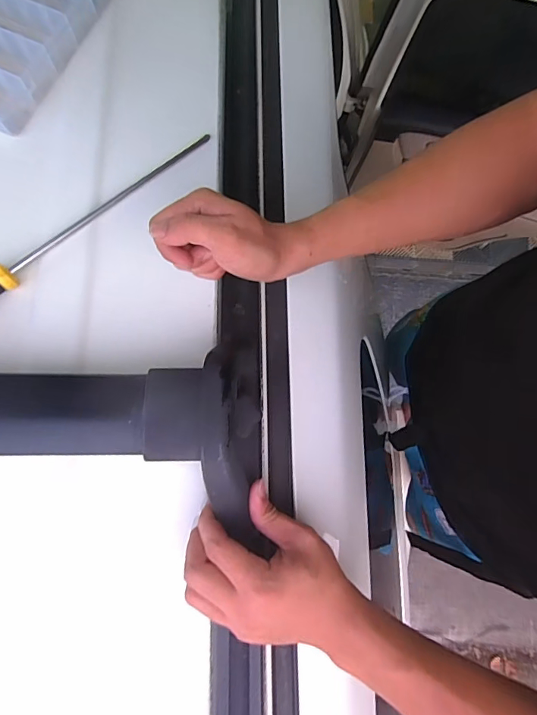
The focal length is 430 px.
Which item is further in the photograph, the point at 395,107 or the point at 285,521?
the point at 395,107

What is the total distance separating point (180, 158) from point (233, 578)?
0.403 meters

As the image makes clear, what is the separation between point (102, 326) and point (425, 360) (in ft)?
1.171

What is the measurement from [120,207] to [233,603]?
1.229ft

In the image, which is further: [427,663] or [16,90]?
[16,90]

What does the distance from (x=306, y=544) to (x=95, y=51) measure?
605 mm

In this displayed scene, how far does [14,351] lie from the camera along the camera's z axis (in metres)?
0.410

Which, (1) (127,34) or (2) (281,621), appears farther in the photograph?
(1) (127,34)

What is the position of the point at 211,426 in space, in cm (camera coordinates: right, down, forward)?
(-4.5, 5.3, 34.4)

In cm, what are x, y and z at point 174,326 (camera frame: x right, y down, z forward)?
(-10.1, -3.6, 46.1)

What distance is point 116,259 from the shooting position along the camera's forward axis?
17.29 inches

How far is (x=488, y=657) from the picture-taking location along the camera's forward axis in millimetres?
1909

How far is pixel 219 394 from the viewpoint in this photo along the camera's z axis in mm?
349

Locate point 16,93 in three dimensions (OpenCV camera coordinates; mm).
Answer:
(-263, -277, 419)

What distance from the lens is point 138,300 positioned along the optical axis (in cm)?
45.1

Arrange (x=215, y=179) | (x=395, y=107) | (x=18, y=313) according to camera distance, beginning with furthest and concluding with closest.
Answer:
(x=395, y=107), (x=215, y=179), (x=18, y=313)

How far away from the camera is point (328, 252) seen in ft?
1.193

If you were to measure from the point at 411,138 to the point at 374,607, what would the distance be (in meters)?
1.167

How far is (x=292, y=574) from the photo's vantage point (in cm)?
33.5

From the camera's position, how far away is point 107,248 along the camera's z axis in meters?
0.433

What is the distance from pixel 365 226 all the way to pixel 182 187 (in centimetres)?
21.5

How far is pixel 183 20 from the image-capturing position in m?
0.526

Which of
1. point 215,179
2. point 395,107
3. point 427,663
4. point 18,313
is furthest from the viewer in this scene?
point 395,107
